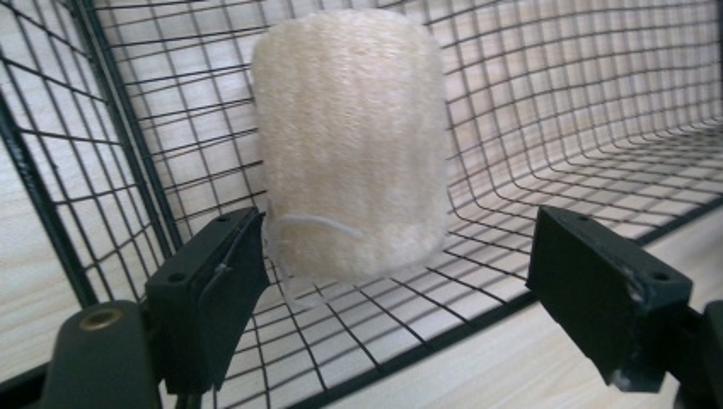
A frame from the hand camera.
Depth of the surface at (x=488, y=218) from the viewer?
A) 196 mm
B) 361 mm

A

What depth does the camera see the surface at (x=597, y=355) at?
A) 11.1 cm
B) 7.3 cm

B

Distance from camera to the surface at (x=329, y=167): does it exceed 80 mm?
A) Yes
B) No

A

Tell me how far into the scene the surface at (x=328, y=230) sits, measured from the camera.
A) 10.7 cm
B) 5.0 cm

A

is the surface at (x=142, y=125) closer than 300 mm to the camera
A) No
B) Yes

B

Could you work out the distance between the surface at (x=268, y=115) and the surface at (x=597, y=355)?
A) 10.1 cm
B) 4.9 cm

A

